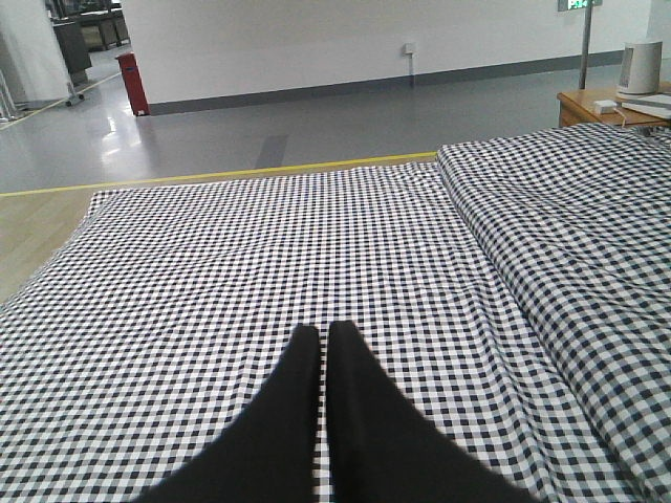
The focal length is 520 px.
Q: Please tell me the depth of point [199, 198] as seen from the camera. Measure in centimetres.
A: 146.4 cm from the camera.
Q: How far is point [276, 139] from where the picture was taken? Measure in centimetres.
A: Around 361.0 cm.
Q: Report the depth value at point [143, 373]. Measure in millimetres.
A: Approximately 821 mm.
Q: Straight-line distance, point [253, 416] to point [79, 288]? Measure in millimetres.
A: I'd say 1132 mm.
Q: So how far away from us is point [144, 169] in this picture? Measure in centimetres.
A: It's about 340.4 cm away.
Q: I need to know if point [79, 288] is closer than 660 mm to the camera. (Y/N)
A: N.
